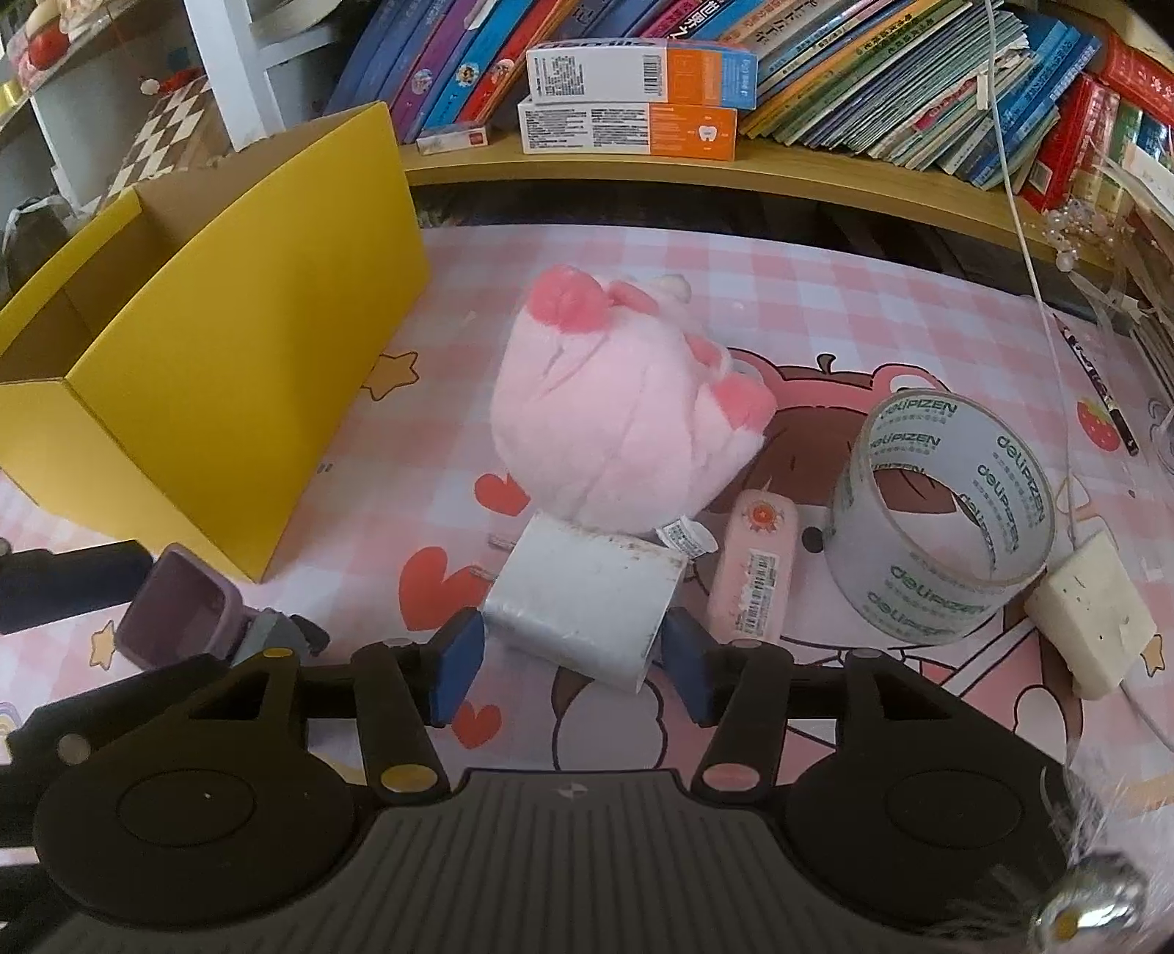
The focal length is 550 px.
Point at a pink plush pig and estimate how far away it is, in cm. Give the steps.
Position in the image: (621, 415)
Endpoints: (531, 291), (699, 509)
Size in pixels = sqrt((699 - 531)^2 + (509 - 291)^2) = 275 px
Actual size: about 8.0 cm
Depth = focal length * actual size / size in pixels = 550 * 8.0 / 275 = 16.0 cm
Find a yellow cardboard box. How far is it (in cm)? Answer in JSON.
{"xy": [185, 359], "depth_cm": 14.5}
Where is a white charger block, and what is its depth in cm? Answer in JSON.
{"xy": [577, 597], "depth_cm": 14.0}
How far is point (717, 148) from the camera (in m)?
0.298
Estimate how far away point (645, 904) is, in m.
0.039
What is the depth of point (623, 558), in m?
0.155
